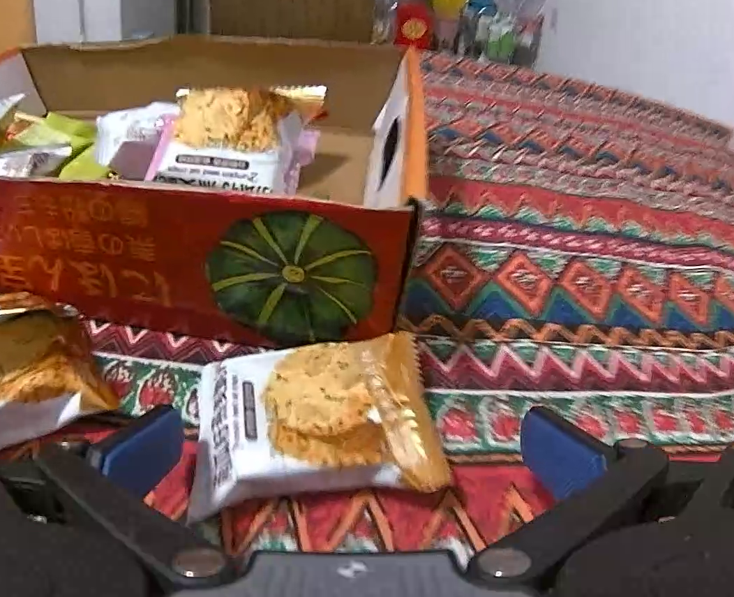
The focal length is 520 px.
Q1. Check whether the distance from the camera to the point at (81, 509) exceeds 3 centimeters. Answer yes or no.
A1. yes

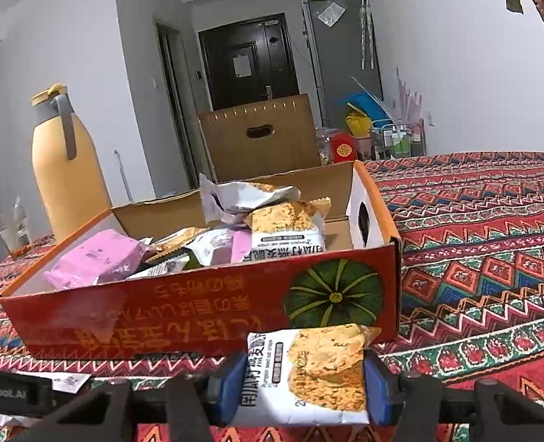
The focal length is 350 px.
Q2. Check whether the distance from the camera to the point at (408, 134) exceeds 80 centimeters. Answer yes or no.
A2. yes

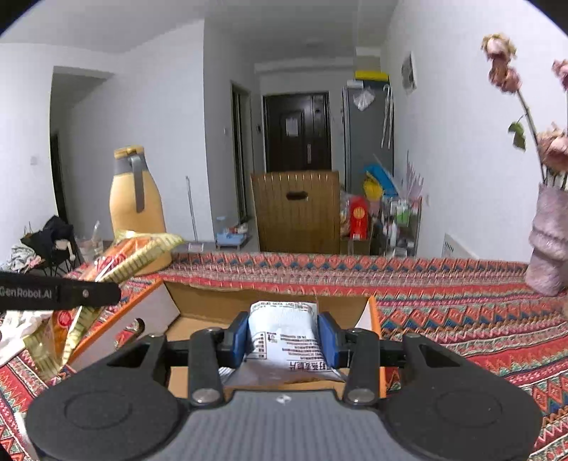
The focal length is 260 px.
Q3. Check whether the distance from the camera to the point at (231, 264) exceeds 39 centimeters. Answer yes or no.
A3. yes

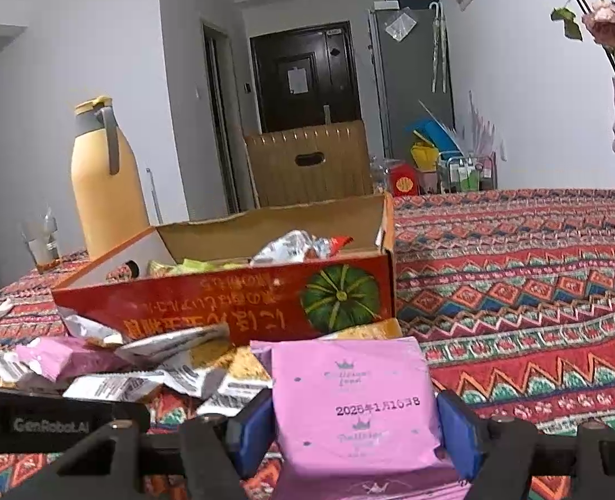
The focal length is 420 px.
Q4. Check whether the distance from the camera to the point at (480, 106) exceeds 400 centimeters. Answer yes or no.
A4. no

